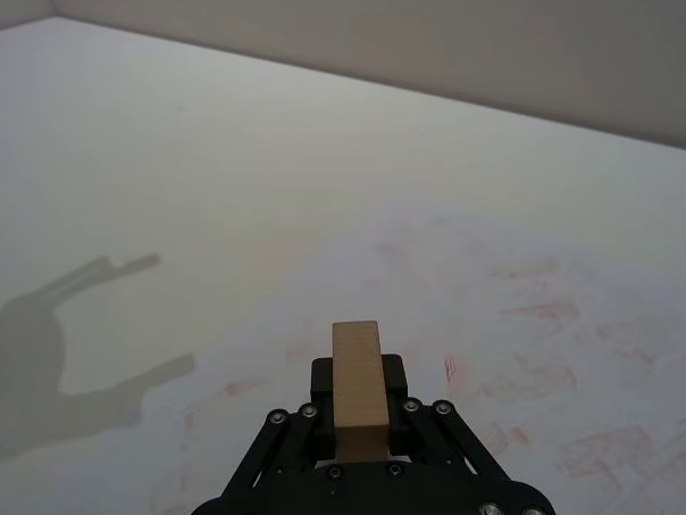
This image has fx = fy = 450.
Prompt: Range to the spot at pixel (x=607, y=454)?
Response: 6.5 inches.

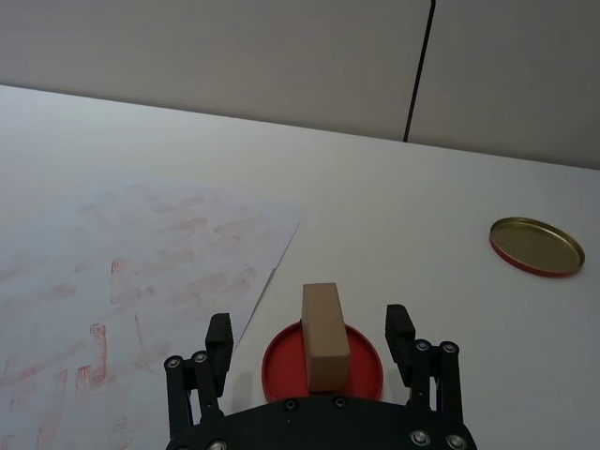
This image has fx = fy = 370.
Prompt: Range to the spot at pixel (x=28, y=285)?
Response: 9.7 inches.

